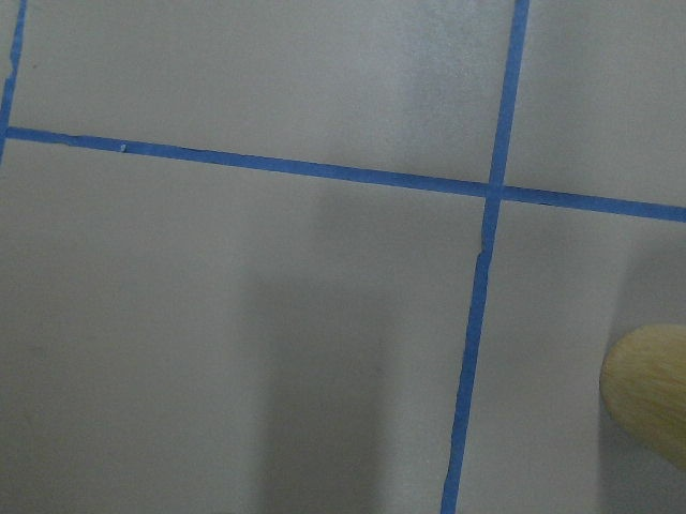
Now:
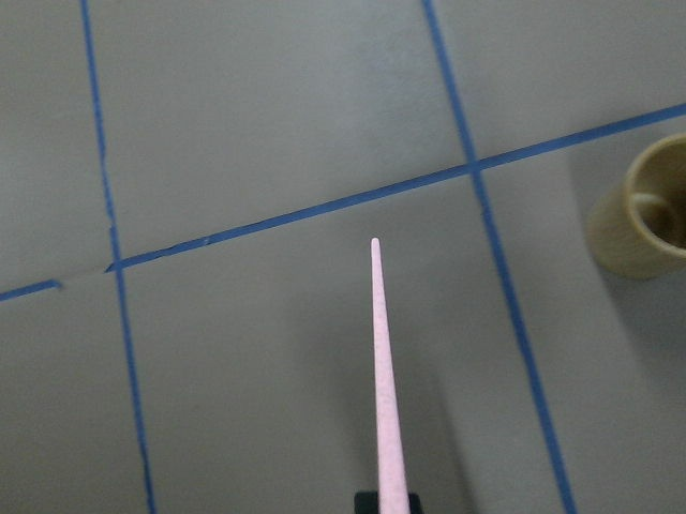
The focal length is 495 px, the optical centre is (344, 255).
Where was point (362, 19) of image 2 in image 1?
out of view
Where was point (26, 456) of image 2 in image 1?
out of view
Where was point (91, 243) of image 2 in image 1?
out of view
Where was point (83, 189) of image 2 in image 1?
out of view
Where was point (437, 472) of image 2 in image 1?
out of view
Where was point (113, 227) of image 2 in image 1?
[11, 79]
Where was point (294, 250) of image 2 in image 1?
[228, 203]
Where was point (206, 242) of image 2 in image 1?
[122, 147]
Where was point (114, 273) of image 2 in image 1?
out of view
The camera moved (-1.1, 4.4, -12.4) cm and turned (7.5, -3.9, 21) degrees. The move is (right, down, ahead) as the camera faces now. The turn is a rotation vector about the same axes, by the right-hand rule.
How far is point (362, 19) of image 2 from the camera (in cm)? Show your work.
Match in image 1: out of view, so can't triangulate
Depth by eye ≈ 51.5 cm
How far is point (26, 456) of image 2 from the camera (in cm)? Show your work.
Match in image 1: out of view, so can't triangulate
Depth by eye ≈ 56.9 cm
